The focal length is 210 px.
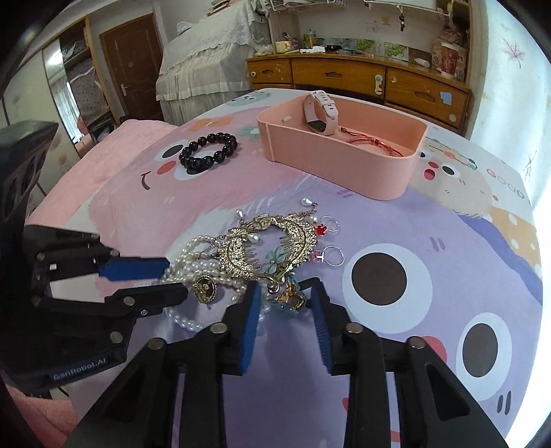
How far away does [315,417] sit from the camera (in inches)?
3.37

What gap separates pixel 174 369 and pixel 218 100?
158.5 cm

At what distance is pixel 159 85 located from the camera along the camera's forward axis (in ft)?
5.200

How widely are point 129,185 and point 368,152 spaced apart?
0.340 metres

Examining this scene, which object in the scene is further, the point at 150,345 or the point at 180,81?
the point at 180,81

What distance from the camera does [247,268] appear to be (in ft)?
0.476

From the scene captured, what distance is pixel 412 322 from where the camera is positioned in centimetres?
11.0

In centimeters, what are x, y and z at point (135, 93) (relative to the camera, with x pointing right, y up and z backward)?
(-228.1, 219.5, -203.5)

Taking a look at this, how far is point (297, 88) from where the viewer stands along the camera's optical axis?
92.2 cm

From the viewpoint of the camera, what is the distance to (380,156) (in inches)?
5.64

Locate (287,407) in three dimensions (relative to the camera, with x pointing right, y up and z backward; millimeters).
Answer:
(2, -97, -92)

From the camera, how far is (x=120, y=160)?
705 mm

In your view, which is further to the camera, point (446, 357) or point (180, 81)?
point (180, 81)

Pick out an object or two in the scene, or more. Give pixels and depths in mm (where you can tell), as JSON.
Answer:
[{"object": "wooden dresser", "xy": [358, 81], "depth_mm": 692}, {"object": "pink box", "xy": [343, 151], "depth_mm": 163}, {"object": "gold hair comb", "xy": [299, 242], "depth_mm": 150}, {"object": "pink watch", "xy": [319, 112]}, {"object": "red cord", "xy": [375, 142]}, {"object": "door", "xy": [133, 65]}]

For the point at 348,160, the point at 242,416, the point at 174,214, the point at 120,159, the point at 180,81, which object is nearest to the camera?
the point at 242,416

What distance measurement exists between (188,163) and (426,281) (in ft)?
0.962

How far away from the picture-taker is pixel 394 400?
0.083 m

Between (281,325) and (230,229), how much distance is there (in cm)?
8.8
